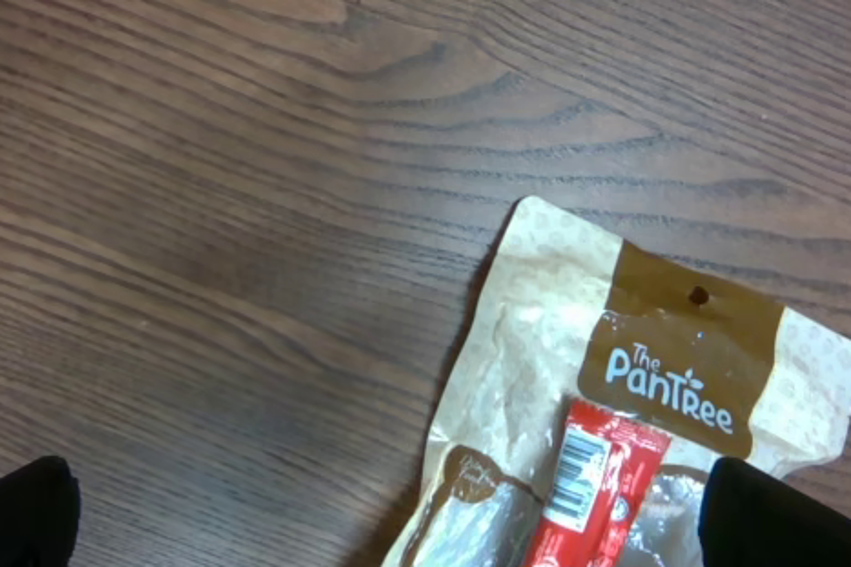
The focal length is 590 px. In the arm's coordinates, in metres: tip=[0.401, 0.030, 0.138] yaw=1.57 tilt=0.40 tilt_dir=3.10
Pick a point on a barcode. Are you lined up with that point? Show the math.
Barcode: pixel (584, 447)
Spot straight below the gripper: (372, 344)
Offset right in the image ≈ 0.075 m
Offset up in the image ≈ -0.031 m
Image right, in the arm's axes = (cos(yaw), sin(yaw)) = (cos(1.57), sin(1.57)) = (0.001, 1.000)
Image up, in the arm's axes = (-sin(yaw), cos(yaw)) = (-1.000, 0.001)
Move = offset right · image right + offset up · image up = 0.075 · (0.001, 1.000) + (-0.031) · (-1.000, 0.001) = (0.031, 0.075) m
Goal = tip + move = (0.401, 0.030) + (0.031, 0.075) = (0.432, 0.105) m
Distance to move = √(0.031² + 0.075²) = 0.081 m
Lined up (within 0.02 m)? 0.081 ≥ 0.02, so no
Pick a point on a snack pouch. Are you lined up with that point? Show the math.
Snack pouch: pixel (607, 327)
Spot straight below the gripper: (372, 344)
Offset right in the image ≈ 0.087 m
Offset up in the image ≈ 0.011 m
Image right, in the arm's axes = (cos(yaw), sin(yaw)) = (cos(1.57), sin(1.57)) = (0.001, 1.000)
Image up, in the arm's axes = (-sin(yaw), cos(yaw)) = (-1.000, 0.001)
Move = offset right · image right + offset up · image up = 0.087 · (0.001, 1.000) + 0.011 · (-1.000, 0.001) = (-0.011, 0.087) m
Goal = tip + move = (0.401, 0.030) + (-0.011, 0.087) = (0.390, 0.117) m
Distance to move = √((-0.011)² + 0.087²) = 0.088 m
Lined up (within 0.02 m)? 0.088 ≥ 0.02, so no
